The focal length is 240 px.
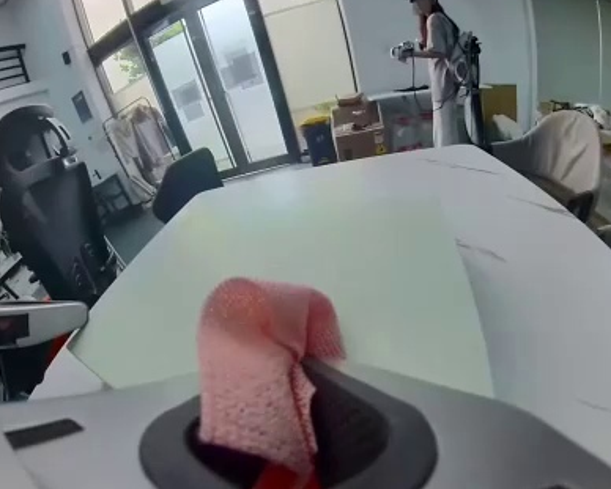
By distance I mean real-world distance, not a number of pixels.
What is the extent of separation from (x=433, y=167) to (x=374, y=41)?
274.9 cm

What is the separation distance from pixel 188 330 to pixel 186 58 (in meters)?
3.66

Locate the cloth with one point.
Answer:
(259, 365)

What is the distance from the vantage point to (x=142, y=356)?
0.680 feet

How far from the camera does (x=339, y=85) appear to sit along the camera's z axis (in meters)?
2.65

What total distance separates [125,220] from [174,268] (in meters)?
3.99

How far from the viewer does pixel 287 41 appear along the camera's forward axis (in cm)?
236.7

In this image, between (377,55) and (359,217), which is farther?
(377,55)

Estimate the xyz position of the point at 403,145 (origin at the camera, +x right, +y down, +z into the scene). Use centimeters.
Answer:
(99.5, -99.2, 220.1)

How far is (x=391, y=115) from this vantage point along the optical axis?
7.007ft

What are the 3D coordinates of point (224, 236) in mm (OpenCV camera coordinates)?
(-132, -12, 375)

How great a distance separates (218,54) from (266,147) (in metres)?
1.42

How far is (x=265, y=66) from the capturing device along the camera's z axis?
2531mm

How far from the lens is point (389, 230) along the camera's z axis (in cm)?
28.5

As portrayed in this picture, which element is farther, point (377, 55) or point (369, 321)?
point (377, 55)

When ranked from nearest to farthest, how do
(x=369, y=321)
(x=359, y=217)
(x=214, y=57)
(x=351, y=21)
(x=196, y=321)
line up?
(x=369, y=321) < (x=196, y=321) < (x=359, y=217) < (x=351, y=21) < (x=214, y=57)

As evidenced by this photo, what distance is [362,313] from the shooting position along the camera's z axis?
19.6 cm

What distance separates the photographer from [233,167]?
333.7 centimetres
